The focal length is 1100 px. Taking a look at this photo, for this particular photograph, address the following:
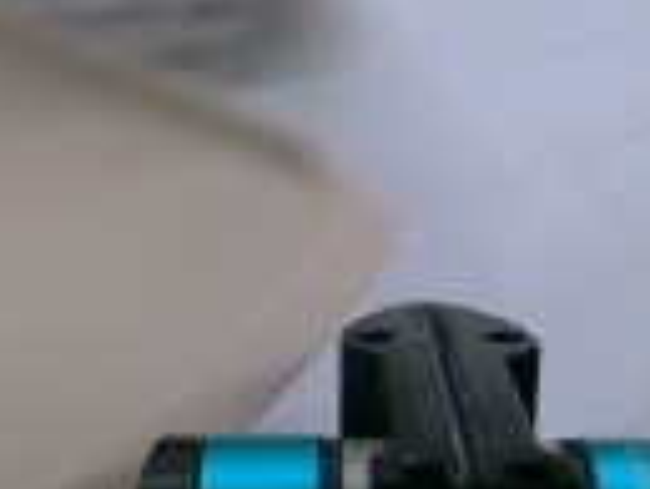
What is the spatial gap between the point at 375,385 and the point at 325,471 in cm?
2.0

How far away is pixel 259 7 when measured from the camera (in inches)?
7.79

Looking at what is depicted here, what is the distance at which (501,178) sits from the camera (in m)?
0.194

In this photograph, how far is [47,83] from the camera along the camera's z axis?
16.6 centimetres

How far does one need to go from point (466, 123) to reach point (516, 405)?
0.116 meters

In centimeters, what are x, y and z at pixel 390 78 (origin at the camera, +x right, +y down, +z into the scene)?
(1.2, -2.9, 20.0)

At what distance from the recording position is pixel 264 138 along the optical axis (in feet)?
0.573

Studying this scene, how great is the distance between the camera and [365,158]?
18.3 centimetres

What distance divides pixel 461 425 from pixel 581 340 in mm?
93

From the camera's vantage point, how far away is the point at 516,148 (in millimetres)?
201

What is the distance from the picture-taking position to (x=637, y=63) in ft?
0.781

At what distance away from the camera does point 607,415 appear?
0.547 feet

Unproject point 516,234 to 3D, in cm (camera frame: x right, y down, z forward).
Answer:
(3.2, -0.1, 18.6)

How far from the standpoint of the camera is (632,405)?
17.0cm

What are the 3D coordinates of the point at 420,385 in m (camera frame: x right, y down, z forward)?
(0.008, 0.012, 0.095)
